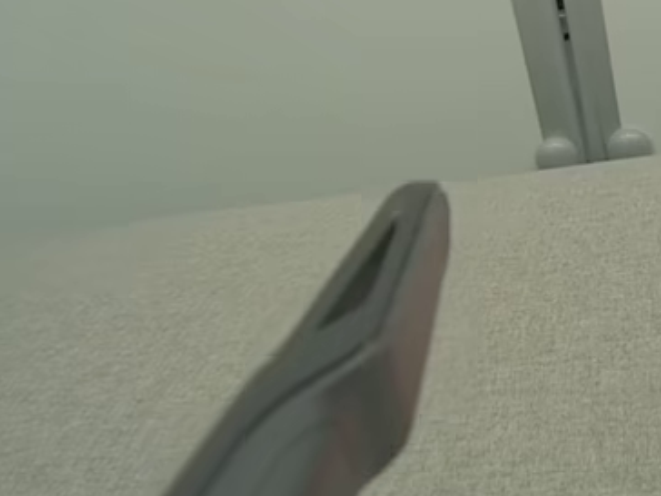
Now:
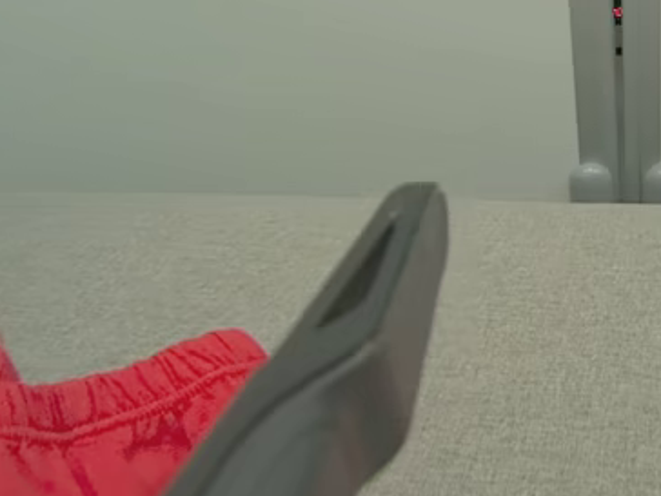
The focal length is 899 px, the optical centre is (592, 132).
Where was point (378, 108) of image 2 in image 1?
[340, 114]
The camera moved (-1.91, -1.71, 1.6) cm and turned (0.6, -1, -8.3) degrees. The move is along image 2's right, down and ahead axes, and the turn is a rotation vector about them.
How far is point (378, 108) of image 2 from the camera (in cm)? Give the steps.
Same point in image 1: (340, 114)
Lens distortion: small
Without the rotation = (340, 114) rotated by (-0.6, 1, 8.3) degrees = (361, 89)
Parallax in y = 89 − 108 = -19 px
Pixels from centre = 89 − 132 = -43 px
Depth = (focal length × move down − pixels from centre × move ahead) ÷ parallax = (899 × (-1.71) − (-43) × 1.6) ÷ (-19) = (-1537.29 − (-68.8)) ÷ (-19) = -1468.49 ÷ (-19) = 77.3 cm
